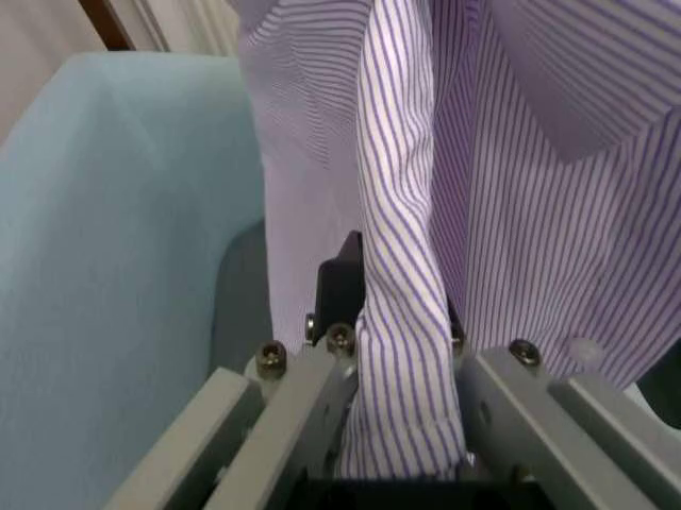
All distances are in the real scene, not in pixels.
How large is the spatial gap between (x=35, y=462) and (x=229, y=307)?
0.414 metres

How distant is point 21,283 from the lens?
1.325 feet

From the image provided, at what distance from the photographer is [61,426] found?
406mm

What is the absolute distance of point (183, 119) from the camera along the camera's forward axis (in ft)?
2.154

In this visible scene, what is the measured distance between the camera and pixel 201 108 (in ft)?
2.144

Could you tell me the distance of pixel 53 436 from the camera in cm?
39.6

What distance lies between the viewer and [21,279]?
40.5cm

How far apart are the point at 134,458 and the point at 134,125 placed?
0.426 metres

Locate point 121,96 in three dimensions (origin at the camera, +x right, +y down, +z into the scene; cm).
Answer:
(-38.3, -21.4, 60.7)

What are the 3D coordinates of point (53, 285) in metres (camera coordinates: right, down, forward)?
(-0.360, 0.027, 0.434)

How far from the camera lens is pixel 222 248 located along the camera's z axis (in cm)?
83.5

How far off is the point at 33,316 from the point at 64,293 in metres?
0.043

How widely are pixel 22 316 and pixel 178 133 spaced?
1.180 feet

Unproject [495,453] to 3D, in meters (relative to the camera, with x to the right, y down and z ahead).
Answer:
(0.037, 0.035, 0.081)

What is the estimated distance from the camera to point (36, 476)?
372 millimetres

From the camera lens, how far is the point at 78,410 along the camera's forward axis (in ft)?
1.409
